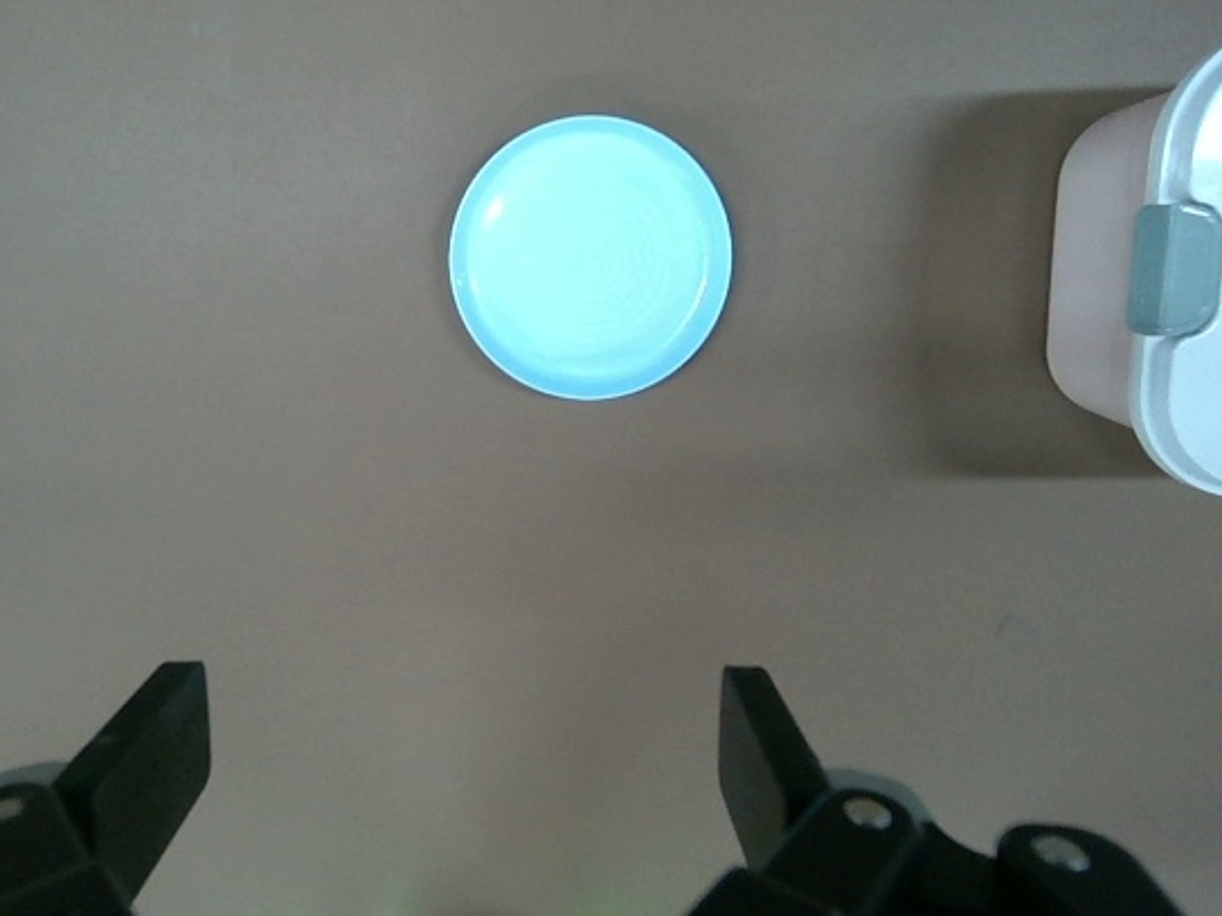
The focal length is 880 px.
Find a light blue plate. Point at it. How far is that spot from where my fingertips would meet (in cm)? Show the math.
Where the fingertips would meet: at (463, 715), depth ≈ 16.4 cm
Light blue plate: at (588, 235), depth ≈ 58.3 cm
Forward = object depth − fingertip depth = 58.3 − 16.4 = 41.9 cm
Right of the fingertips ≈ 5.7 cm
Down from the fingertips ≈ -16.3 cm
Total distance = √(forward² + right² + down²) = √(41.9² + 5.7² + (-16.3)²) = 45.3 cm
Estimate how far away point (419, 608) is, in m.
0.64
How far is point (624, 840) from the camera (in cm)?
66.3
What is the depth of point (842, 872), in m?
0.09
